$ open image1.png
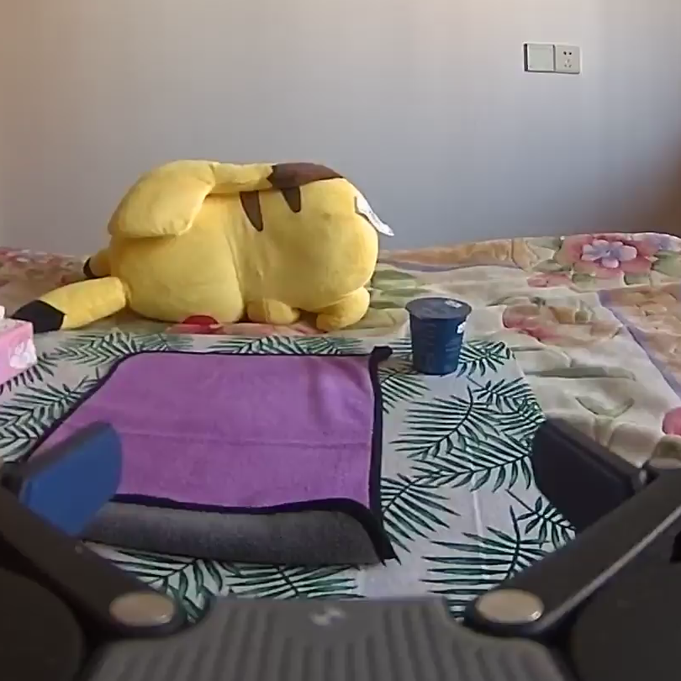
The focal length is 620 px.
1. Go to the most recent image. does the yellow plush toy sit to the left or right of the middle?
left
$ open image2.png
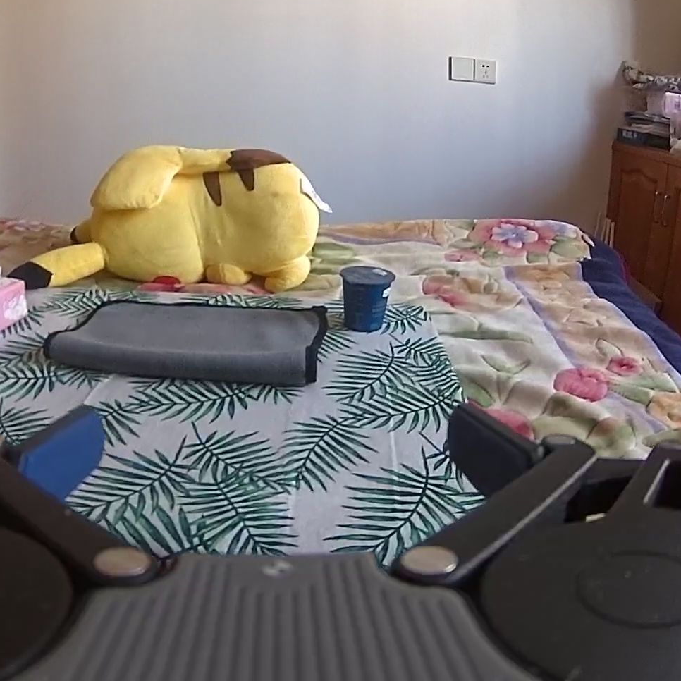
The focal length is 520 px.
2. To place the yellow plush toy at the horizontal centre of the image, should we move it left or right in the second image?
right
